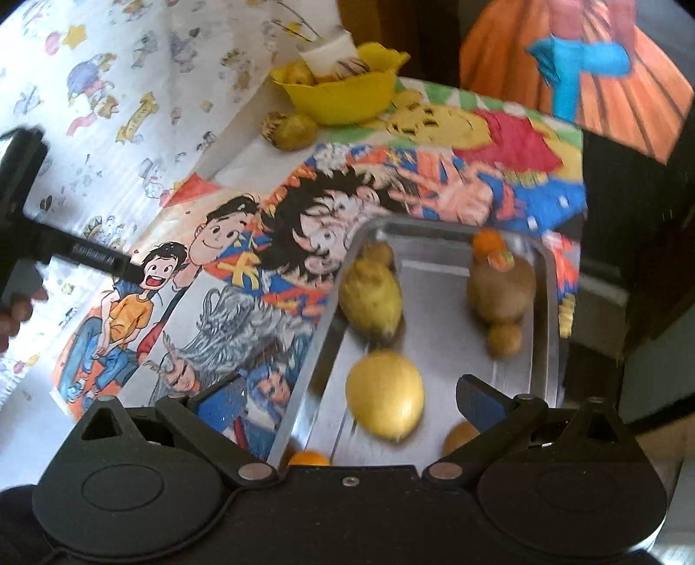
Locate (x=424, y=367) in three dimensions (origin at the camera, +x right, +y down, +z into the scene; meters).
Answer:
(0.059, 0.054, 0.253)

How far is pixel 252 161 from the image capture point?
44.8 cm

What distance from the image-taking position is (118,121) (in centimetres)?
25.2

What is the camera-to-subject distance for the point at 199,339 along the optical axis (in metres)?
0.292

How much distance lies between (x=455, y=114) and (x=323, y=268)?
1.158 ft

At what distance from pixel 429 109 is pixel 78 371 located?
2.097 ft

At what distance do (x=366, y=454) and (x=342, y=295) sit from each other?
0.124 m

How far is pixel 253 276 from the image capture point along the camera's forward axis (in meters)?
0.325

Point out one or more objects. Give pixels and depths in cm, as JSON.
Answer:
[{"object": "brown fruit", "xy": [499, 288], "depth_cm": 23.1}, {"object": "round yellow fruit", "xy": [385, 393], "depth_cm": 20.1}, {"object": "metal tray", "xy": [544, 278], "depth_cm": 25.9}, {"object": "greenish-yellow fruit", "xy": [372, 298], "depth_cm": 24.1}, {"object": "yellow bowl", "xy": [342, 93], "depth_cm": 38.3}]

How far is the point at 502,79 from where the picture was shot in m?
0.571

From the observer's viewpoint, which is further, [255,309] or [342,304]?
[255,309]

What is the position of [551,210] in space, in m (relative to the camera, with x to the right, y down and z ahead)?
(0.216, -0.097, 0.294)

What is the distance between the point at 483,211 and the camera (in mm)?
322

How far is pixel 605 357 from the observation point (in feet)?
2.514

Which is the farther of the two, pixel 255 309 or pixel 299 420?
pixel 255 309

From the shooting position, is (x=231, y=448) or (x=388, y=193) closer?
(x=231, y=448)

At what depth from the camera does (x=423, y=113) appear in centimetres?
45.9

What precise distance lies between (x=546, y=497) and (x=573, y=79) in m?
0.815
